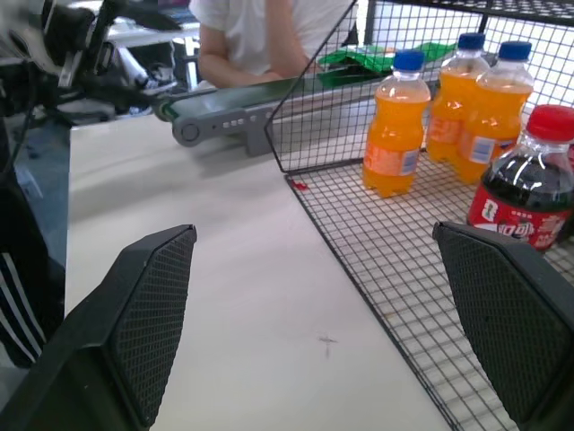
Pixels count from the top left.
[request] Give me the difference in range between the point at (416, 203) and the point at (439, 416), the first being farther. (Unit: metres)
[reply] Depth difference is 0.190 metres.
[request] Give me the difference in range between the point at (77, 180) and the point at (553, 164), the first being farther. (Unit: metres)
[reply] Depth difference is 0.234 metres.
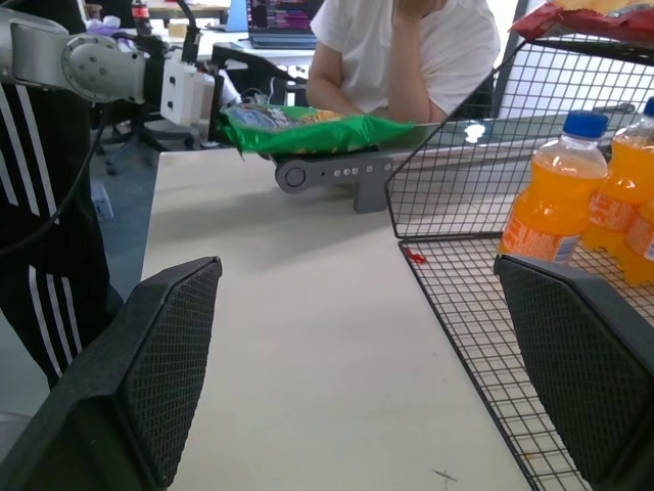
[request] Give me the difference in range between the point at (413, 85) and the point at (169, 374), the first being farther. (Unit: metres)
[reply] Depth difference is 0.781 metres.
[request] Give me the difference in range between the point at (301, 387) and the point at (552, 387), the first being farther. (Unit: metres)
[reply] Depth difference is 0.208 metres.
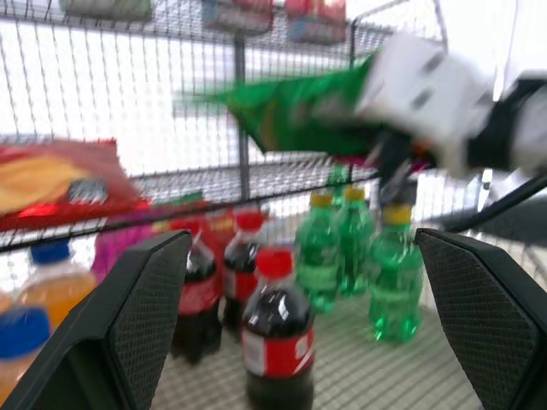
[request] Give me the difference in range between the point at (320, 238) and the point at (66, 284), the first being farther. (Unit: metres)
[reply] Depth difference is 0.146 metres.
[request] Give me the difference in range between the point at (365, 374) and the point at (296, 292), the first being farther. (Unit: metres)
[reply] Depth difference is 0.065 metres.
